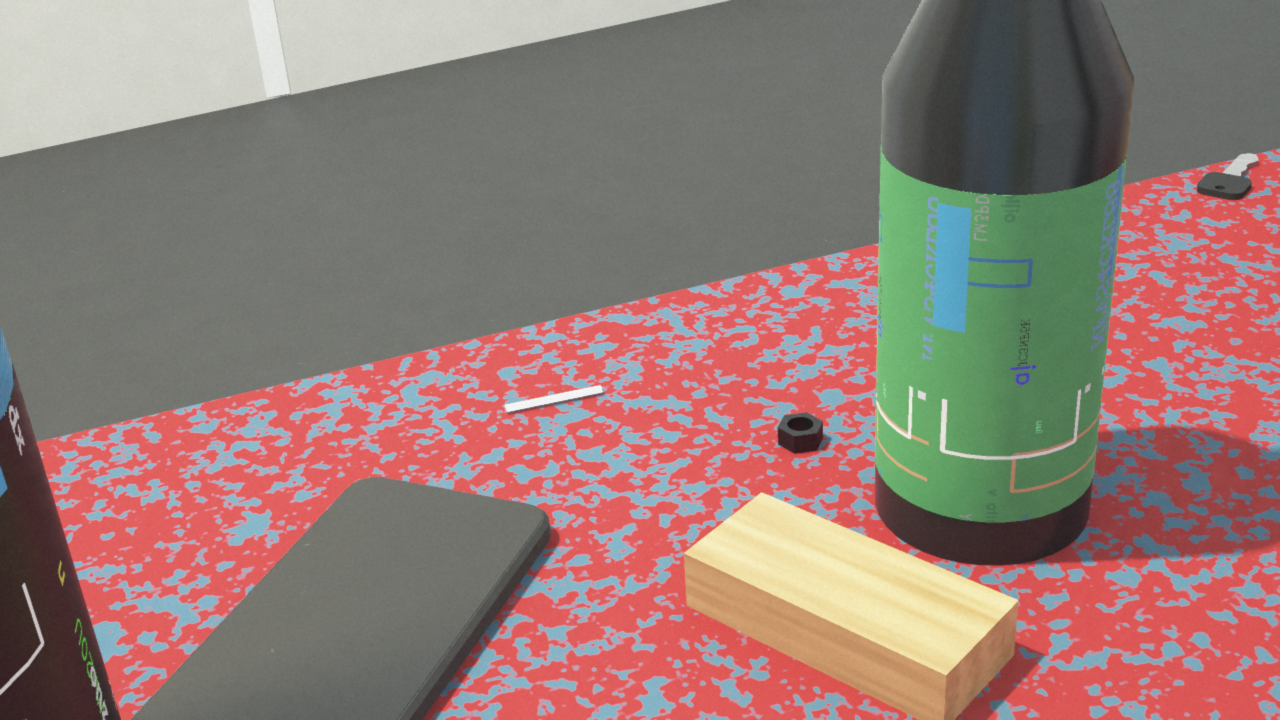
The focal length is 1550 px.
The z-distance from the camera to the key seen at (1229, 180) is six hundred thirty-seven millimetres.
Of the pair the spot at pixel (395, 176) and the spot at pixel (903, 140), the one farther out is the spot at pixel (395, 176).
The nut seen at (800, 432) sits four hundred eighty-six millimetres from the camera.
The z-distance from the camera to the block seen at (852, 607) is three hundred ninety-three millimetres.
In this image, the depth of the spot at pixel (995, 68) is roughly three hundred sixty-eight millimetres.
